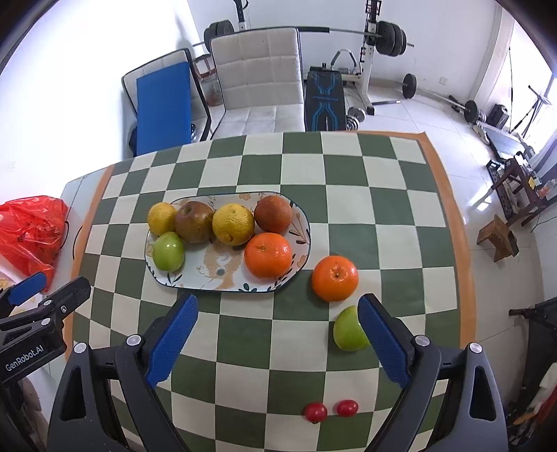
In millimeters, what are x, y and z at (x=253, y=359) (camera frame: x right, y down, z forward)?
(-33, 171, 260)

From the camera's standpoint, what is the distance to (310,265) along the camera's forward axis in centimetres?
30.4

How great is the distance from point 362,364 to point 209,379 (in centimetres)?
21.8

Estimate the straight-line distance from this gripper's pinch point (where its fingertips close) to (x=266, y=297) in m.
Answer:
0.172

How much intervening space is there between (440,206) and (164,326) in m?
0.437

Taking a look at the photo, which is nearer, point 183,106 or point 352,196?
point 352,196

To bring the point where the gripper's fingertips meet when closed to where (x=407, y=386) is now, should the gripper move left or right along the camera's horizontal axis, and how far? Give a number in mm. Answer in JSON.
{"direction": "right", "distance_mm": 41}

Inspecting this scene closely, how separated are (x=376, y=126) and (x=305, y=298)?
1.557 metres

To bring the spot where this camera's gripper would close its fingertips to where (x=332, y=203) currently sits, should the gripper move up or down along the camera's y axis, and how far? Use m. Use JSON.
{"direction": "up", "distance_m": 0.088}

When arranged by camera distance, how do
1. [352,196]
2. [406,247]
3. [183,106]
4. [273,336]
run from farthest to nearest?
[183,106]
[352,196]
[406,247]
[273,336]

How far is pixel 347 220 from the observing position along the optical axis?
0.324 metres

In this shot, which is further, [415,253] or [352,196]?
[352,196]

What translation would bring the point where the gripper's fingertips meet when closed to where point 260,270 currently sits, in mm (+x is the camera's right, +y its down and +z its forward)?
(-22, 6, 130)

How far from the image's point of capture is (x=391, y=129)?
1325 millimetres

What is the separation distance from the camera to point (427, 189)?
33.1 centimetres

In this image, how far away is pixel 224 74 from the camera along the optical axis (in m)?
0.745

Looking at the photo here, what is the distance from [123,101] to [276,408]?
1.291m

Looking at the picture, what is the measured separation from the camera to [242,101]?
0.871 m

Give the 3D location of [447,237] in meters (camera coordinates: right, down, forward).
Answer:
(0.301, 0.004, 0.292)

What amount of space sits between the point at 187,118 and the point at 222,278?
0.789 m

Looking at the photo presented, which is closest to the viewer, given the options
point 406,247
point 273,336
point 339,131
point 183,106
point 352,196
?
point 273,336

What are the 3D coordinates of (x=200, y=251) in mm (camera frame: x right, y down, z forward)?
(-120, 25, 321)

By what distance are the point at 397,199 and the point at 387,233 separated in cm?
7.1

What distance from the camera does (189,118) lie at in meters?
0.771

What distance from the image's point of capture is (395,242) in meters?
0.302

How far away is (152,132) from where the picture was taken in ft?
2.511

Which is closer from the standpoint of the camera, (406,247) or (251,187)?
(406,247)
